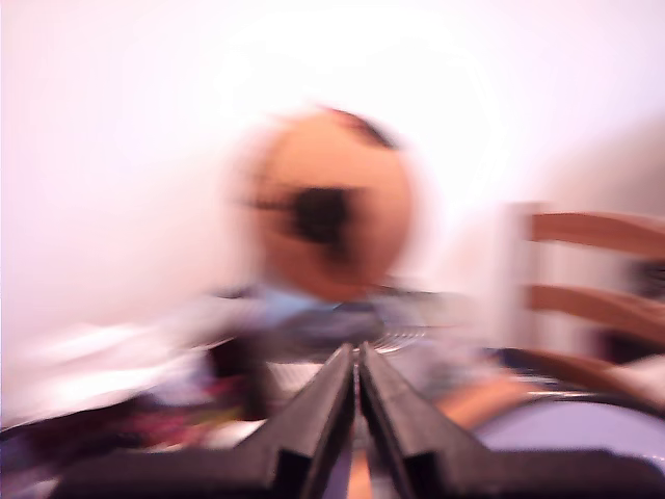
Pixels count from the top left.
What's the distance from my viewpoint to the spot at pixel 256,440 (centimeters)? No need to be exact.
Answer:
Approx. 8 centimeters.
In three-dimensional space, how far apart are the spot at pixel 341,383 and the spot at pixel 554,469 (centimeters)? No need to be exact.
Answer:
Approx. 6 centimeters.
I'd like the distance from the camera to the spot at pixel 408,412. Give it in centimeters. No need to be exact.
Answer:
Approx. 9 centimeters.
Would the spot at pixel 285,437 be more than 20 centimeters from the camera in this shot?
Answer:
Nope.
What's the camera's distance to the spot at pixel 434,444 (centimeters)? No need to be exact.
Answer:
Approx. 8 centimeters.
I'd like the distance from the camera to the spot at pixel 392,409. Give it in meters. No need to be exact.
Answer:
Approx. 0.09 meters.
